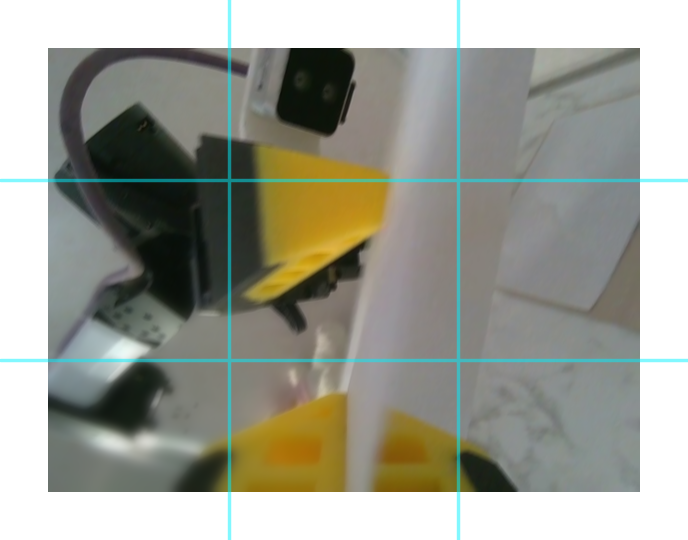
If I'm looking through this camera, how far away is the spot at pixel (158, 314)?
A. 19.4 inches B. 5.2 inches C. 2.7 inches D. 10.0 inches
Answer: D
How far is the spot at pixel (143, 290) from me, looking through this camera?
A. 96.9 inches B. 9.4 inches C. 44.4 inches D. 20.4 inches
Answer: B
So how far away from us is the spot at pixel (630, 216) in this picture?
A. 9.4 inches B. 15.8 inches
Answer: B
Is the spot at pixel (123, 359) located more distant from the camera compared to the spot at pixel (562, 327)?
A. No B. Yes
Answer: A
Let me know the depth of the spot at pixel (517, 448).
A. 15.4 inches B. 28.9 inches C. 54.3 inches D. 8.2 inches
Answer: A
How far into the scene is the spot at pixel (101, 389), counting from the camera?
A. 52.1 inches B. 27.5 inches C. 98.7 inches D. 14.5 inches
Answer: D
